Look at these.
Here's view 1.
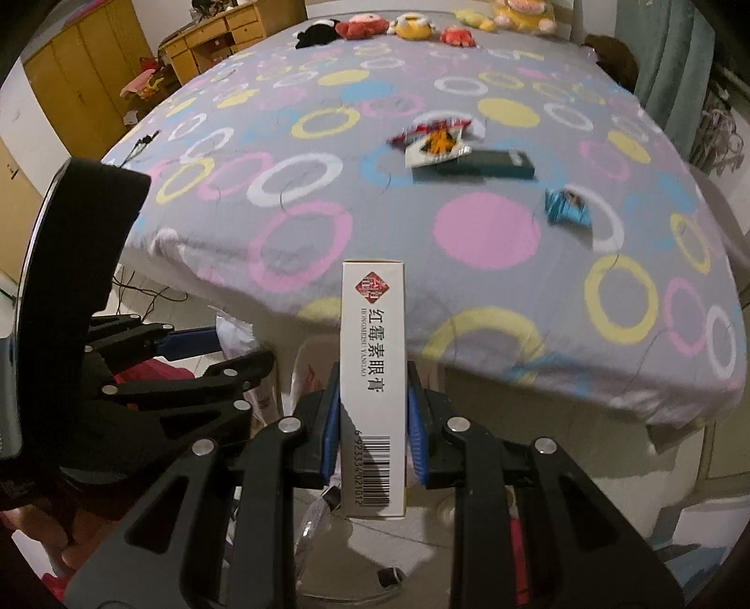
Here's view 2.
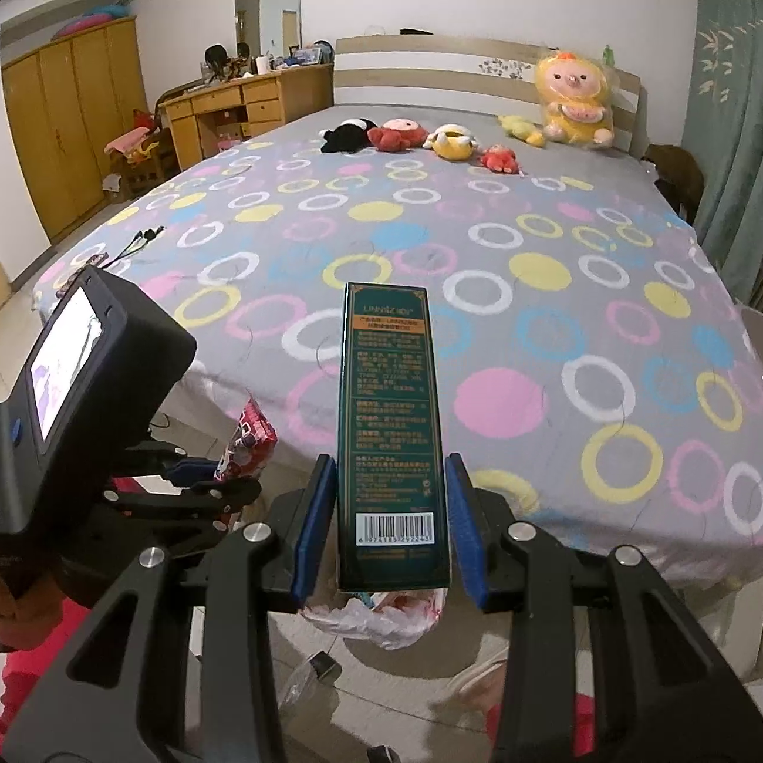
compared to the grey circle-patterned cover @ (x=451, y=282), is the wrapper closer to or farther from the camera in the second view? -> closer
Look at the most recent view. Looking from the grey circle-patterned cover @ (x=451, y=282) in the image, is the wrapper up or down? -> down
